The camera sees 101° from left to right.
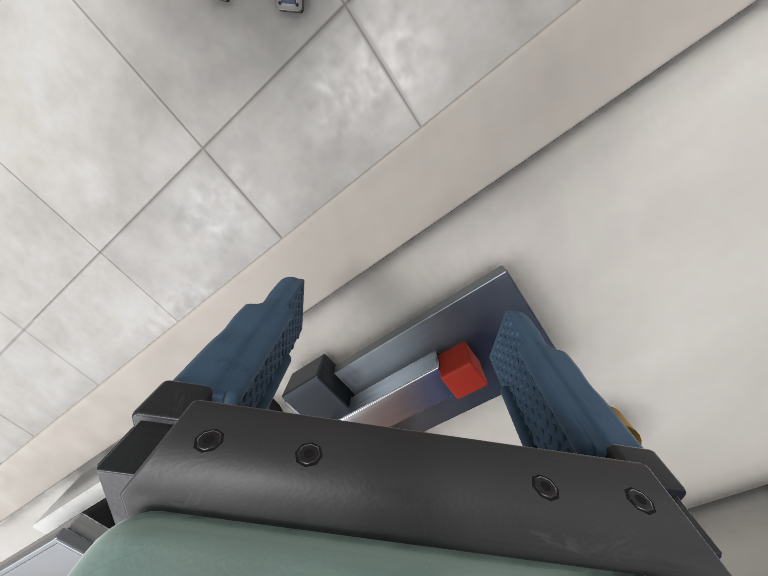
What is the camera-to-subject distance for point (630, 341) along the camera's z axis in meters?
0.259

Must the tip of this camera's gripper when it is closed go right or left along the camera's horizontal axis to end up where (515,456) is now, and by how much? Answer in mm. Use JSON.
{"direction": "right", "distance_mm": 18}

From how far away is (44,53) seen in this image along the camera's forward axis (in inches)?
36.56

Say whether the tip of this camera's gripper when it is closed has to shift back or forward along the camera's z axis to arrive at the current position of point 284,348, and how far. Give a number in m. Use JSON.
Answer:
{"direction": "back", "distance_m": 0.026}

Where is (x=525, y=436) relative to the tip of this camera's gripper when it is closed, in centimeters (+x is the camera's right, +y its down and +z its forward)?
(4.1, 3.7, -4.2)

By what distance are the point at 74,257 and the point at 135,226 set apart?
0.307 metres

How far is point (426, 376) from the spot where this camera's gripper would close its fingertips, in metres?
0.094

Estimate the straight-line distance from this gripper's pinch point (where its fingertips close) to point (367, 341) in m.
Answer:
0.124

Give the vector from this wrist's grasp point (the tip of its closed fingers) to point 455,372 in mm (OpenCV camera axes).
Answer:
(41, 43, 63)

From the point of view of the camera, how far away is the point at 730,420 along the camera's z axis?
0.288 metres

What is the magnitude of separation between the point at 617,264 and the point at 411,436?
24.3 cm

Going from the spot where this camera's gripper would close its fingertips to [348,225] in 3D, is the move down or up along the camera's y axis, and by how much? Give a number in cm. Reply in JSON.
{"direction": "up", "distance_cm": 5.5}

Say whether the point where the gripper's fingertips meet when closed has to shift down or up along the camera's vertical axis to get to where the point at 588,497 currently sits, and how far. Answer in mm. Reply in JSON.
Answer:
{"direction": "down", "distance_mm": 22}

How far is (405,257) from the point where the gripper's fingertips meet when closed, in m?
0.094

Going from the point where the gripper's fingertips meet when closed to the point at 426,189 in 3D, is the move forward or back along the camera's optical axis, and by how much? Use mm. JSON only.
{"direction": "forward", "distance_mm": 35}

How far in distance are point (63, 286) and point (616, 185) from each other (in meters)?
1.773

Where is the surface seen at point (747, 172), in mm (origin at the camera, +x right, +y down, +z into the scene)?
(235, -75, 204)

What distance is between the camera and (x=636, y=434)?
270 mm

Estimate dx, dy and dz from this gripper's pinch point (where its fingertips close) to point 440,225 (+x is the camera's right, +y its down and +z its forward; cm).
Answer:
(3.2, -6.0, 7.4)

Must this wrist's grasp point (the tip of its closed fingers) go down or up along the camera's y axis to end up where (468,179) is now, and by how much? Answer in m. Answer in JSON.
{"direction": "up", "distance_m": 0.079}
